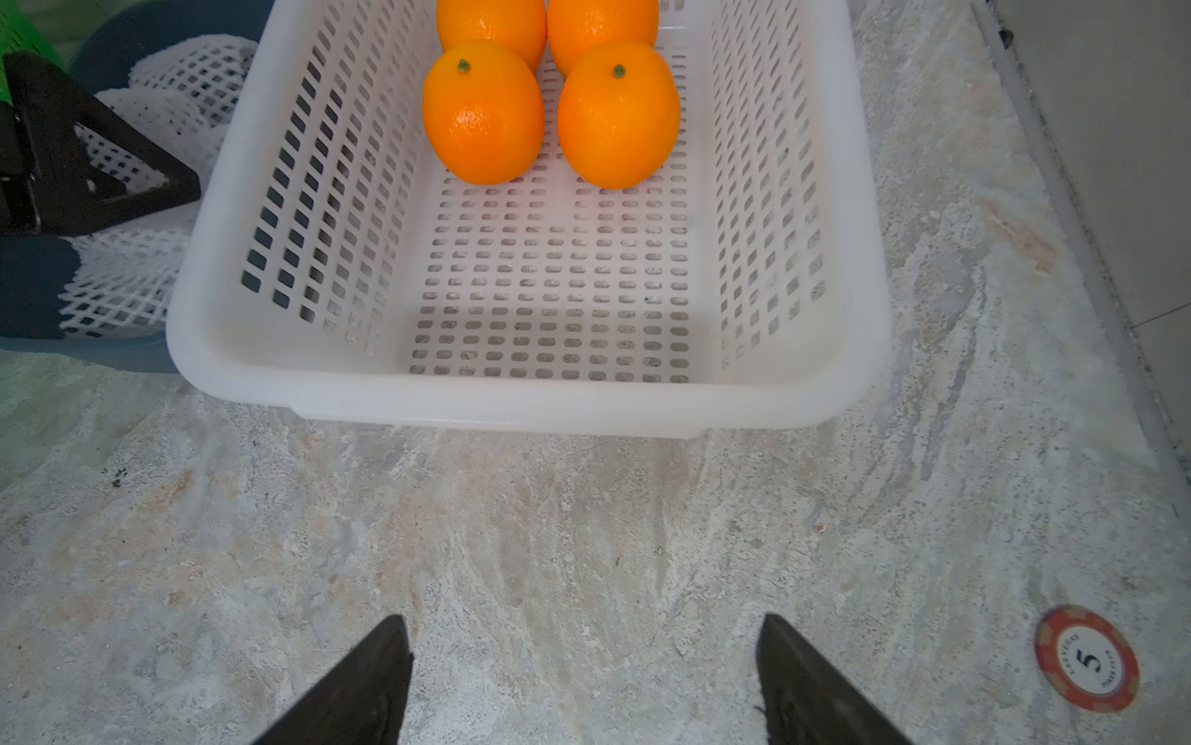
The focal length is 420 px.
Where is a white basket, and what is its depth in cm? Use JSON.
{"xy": [391, 293], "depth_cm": 26.1}
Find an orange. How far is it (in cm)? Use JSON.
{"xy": [481, 97], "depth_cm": 24.1}
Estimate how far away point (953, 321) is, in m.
0.249
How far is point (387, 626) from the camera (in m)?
0.088
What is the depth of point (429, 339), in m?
0.263
